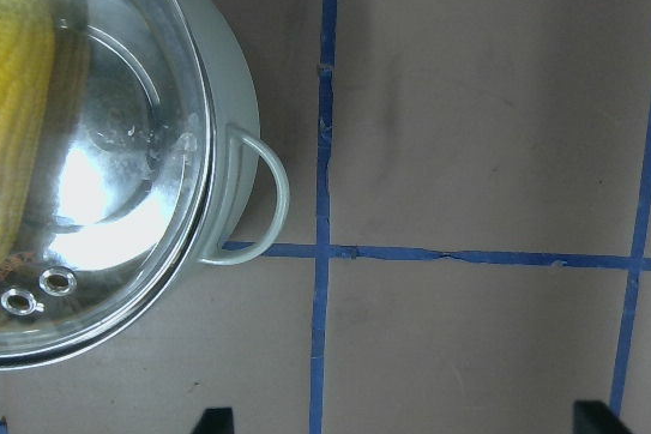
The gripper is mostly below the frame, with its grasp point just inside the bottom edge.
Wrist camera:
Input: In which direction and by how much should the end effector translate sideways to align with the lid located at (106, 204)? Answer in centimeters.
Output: left by 17.4
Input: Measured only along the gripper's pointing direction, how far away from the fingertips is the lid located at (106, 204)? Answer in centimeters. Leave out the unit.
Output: 19.7
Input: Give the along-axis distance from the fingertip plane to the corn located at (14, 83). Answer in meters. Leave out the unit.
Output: 0.150
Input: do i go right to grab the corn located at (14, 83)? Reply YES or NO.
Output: NO
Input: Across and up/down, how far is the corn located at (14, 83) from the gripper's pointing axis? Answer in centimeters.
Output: left by 19.9, then up by 11.5
